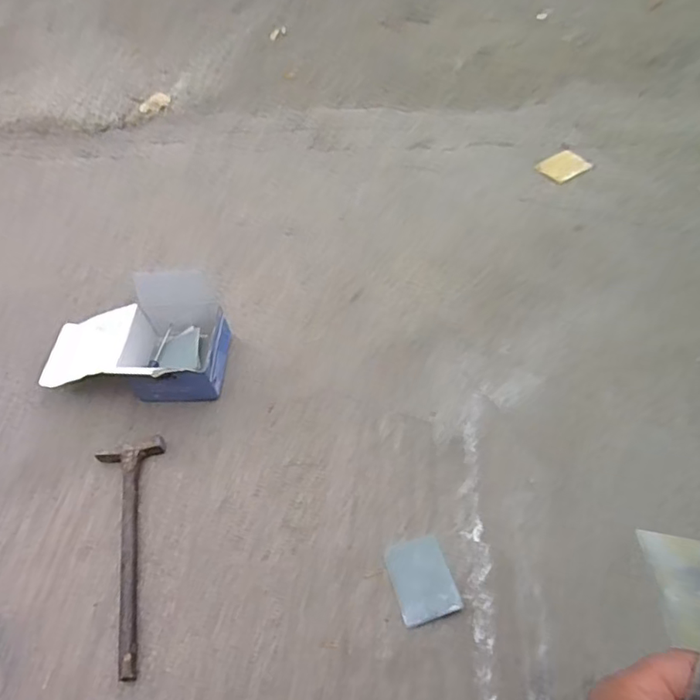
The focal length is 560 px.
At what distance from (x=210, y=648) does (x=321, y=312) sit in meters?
0.537

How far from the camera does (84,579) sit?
718 mm

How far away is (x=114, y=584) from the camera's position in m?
0.708

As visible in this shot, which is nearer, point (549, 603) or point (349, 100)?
point (549, 603)

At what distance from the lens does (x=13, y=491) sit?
80.5 cm

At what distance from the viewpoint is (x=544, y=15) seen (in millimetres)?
1664

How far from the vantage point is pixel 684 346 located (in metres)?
0.860

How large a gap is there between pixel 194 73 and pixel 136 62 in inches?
8.18

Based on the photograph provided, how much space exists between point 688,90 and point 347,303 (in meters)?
1.080

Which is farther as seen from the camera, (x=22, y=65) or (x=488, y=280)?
(x=22, y=65)

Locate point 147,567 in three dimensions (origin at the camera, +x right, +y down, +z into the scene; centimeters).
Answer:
(-26.4, 28.5, 72.1)

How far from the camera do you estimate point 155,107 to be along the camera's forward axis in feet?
5.065

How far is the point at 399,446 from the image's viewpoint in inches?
31.61

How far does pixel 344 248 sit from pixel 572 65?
916 mm

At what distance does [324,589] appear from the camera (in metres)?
0.682

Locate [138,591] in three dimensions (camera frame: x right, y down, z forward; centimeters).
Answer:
(-26.8, 30.7, 70.0)

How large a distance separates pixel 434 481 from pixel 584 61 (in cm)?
129.5

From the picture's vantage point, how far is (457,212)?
42.67 inches

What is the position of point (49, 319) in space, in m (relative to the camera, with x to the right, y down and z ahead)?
(-0.531, -0.053, 1.002)

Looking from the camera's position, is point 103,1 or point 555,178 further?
point 103,1

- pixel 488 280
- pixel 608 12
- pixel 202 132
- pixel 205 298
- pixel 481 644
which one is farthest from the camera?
pixel 608 12

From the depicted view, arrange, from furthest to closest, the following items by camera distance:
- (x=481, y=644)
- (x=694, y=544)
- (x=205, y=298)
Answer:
1. (x=205, y=298)
2. (x=481, y=644)
3. (x=694, y=544)

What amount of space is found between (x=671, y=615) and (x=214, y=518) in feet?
1.877
